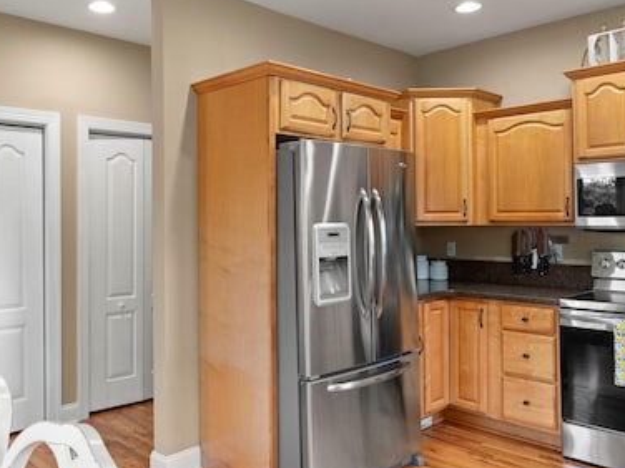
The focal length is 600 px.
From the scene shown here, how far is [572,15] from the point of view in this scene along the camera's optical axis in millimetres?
4079

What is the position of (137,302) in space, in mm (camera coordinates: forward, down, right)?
(4446, 522, -1333)

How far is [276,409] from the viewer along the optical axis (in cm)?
295

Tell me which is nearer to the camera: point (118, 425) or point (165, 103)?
point (165, 103)

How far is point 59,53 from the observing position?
12.8ft

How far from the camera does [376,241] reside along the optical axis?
10.4 ft

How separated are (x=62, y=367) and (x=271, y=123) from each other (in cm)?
236

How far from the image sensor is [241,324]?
3061 mm

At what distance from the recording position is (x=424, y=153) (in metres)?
4.24

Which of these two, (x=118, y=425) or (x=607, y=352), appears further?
(x=118, y=425)

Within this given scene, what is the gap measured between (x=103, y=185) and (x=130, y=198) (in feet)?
0.77

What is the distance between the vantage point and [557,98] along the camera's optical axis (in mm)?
4201

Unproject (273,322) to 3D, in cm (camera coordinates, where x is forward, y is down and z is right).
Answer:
(294, 44, -20)

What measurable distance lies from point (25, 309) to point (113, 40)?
6.55 feet

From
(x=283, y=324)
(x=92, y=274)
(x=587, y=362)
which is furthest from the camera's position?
(x=92, y=274)

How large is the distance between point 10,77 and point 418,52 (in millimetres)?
3088

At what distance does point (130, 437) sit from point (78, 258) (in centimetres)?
126

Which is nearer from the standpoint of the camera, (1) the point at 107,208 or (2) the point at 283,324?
(2) the point at 283,324

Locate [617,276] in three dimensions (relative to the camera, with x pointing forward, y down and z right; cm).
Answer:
(389, 26, 190)

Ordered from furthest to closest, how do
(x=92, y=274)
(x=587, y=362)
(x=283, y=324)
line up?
(x=92, y=274)
(x=587, y=362)
(x=283, y=324)

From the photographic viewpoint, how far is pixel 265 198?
292cm

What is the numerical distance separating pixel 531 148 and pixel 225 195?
2.12 meters

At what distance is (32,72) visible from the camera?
3779 millimetres
